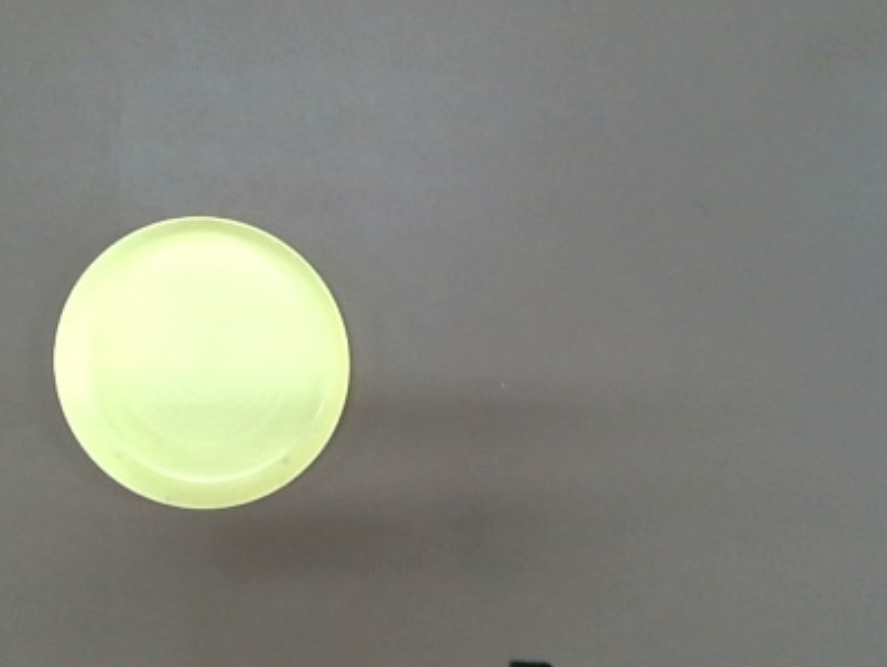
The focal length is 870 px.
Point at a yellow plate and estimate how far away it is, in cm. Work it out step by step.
Pixel: (201, 362)
Endpoints: (54, 363), (351, 363)
Size in the image = 351 - 54 = 297 px
Physical size ≈ 18.9 cm
Distance from the camera = focal length × physical size / size in the image = 870 × 18.9 / 297 = 55.4 cm
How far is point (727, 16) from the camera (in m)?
0.532
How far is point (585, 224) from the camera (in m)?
0.549
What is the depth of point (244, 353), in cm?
55.7
